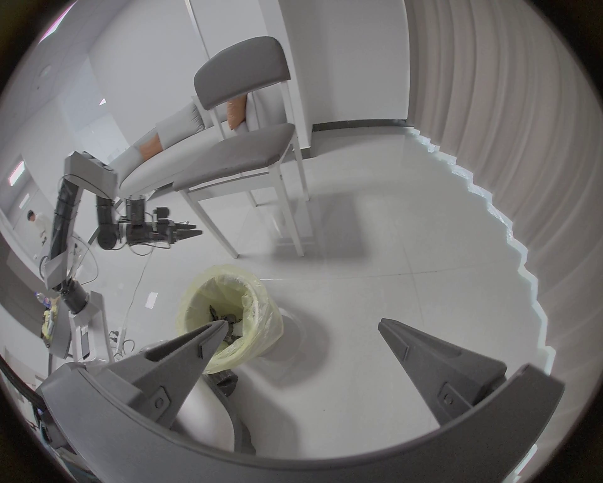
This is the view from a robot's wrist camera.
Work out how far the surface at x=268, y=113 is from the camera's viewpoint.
The camera is 38.1 inches from the surface at x=268, y=113.
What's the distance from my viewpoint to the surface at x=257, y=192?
Approximately 42.8 inches.
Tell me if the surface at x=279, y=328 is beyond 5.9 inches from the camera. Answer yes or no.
Yes
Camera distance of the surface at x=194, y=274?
Around 29.8 inches.
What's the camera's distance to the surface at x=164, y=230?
Depth: 13.8 inches.
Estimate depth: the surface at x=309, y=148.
The depth is 46.8 inches.
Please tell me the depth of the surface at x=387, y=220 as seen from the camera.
Estimated at 28.2 inches.
